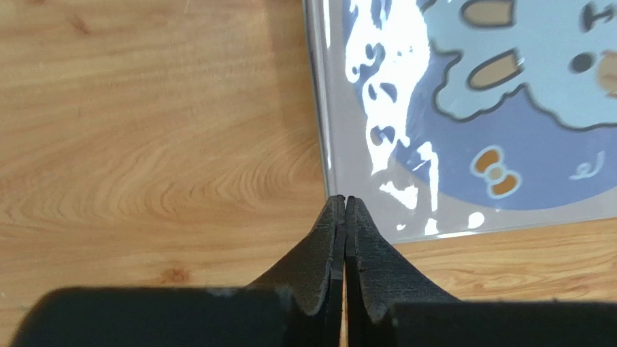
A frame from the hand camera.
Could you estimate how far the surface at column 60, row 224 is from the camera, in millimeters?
248 mm

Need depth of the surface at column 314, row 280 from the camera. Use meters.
0.080 m

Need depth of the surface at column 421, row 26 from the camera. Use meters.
0.151 m

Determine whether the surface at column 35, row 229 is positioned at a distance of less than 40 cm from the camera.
yes

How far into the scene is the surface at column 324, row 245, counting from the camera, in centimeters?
9.9 cm

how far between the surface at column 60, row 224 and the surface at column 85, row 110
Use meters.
0.069 m

